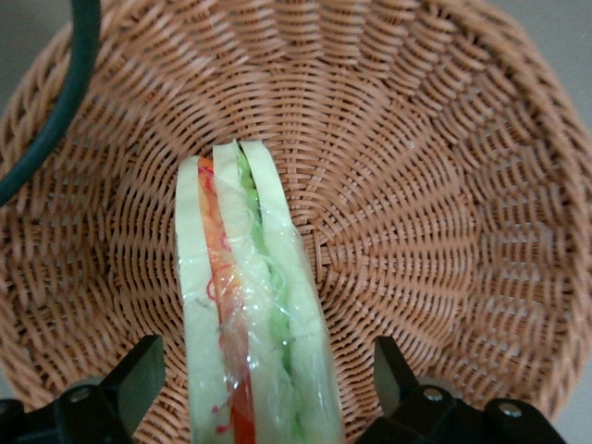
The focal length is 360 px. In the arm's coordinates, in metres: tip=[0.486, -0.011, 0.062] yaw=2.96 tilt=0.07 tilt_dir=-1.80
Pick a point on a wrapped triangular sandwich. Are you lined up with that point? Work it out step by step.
Wrapped triangular sandwich: at (251, 306)
Where the gripper would land: (271, 341)
Offset right in the picture ~ -0.005 m
Offset up in the picture ~ 0.028 m
Picture right, in the arm's axes = (cos(yaw), sin(yaw)) = (cos(2.96), sin(2.96)) = (-0.984, 0.181)
Picture up, in the arm's axes = (-sin(yaw), cos(yaw)) = (-0.181, -0.984)
Move = offset right * picture right + offset up * picture up = -0.005 * (-0.984, 0.181) + 0.028 * (-0.181, -0.984) = (0.000, -0.028) m
Goal = tip + move = (0.486, -0.011) + (0.000, -0.028) = (0.486, -0.039) m
Length of the move = sqrt(0.000**2 + (-0.028)**2) = 0.028 m
Lined up (within 0.02 m)? 0.028 >= 0.02, so no
